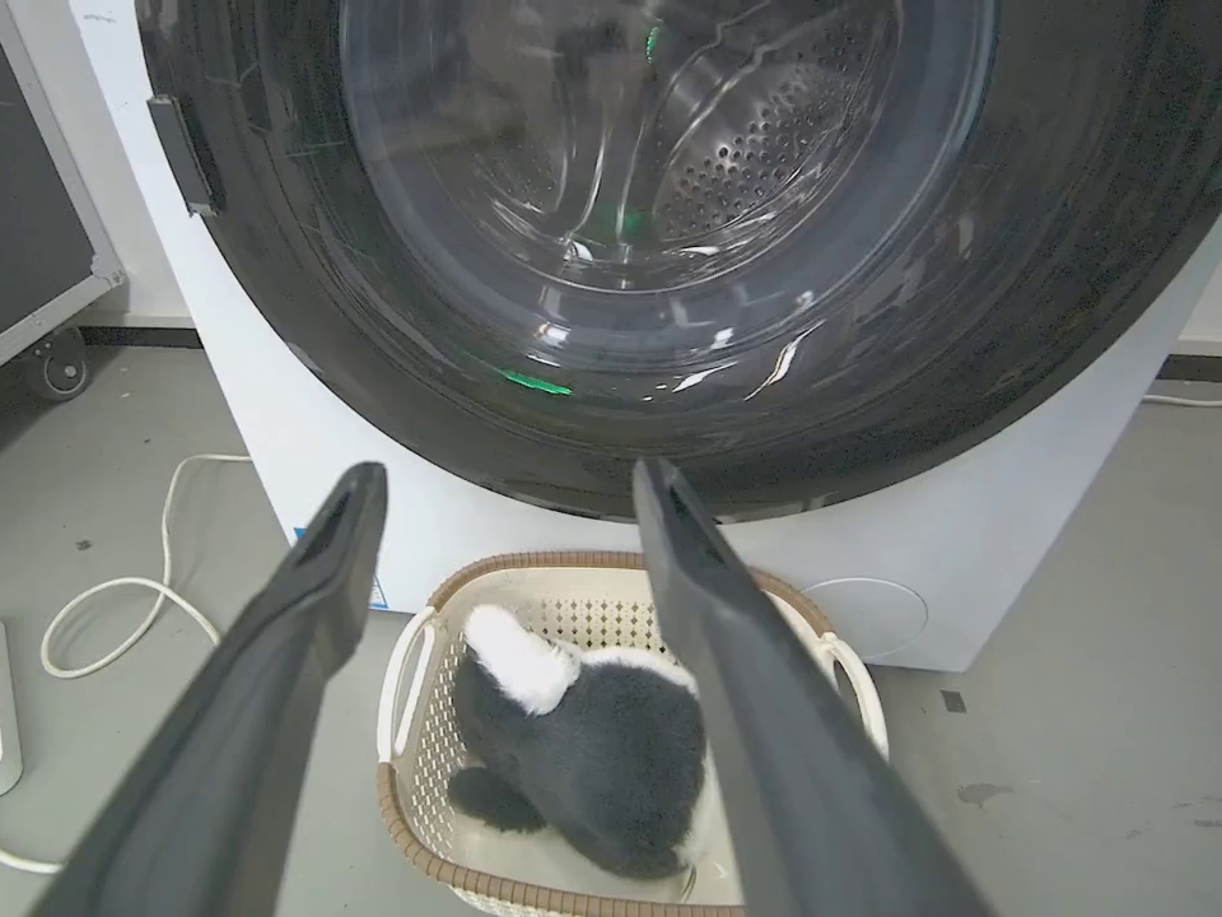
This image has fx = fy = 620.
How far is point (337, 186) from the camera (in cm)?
34.4
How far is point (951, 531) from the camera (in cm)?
41.9
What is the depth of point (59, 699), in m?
0.605
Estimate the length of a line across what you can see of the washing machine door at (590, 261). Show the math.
True span ≈ 47.1 cm
Edge pixels: (225, 261), (1189, 261)
Span in pixels = 1189 − 225 = 964 px
